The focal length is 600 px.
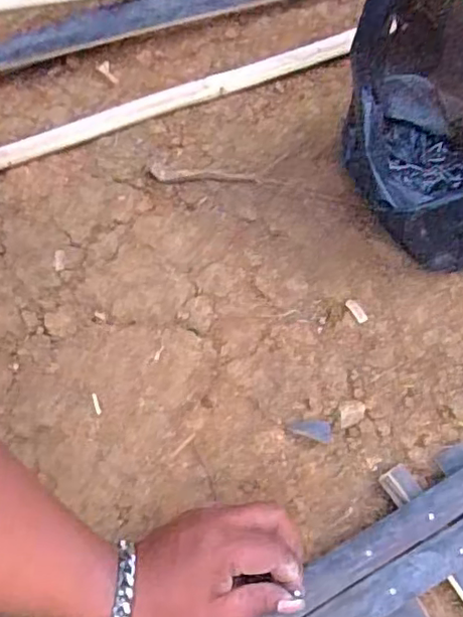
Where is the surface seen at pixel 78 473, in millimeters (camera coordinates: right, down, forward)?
(-119, 129, 472)

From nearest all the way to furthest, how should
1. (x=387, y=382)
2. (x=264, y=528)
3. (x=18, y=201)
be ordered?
(x=264, y=528), (x=387, y=382), (x=18, y=201)

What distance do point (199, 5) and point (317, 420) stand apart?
0.46 meters

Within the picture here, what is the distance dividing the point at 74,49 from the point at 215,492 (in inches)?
18.60

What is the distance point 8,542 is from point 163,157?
1.232 feet

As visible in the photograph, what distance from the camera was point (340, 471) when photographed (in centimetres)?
46.7

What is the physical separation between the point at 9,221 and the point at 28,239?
1.20 inches

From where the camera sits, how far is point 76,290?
0.54 m

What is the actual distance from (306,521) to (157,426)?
0.460ft

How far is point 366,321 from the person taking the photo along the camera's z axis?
0.52 meters

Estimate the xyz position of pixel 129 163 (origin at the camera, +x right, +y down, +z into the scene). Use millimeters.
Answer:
(-96, -137, 592)

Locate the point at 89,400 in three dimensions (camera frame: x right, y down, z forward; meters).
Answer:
(-0.115, 0.076, 0.498)

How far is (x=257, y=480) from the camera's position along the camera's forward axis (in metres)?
0.47

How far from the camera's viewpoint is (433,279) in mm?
528

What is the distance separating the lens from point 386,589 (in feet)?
1.33

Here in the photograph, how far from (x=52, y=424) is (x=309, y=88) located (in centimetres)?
40.3

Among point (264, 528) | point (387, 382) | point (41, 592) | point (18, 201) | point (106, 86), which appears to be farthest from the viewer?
point (106, 86)

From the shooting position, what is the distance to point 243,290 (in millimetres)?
535

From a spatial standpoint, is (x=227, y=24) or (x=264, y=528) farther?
(x=227, y=24)

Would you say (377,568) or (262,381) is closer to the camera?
(377,568)

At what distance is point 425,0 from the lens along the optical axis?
45.8cm

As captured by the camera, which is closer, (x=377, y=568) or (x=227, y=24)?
(x=377, y=568)

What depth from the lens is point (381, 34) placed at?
19.71 inches
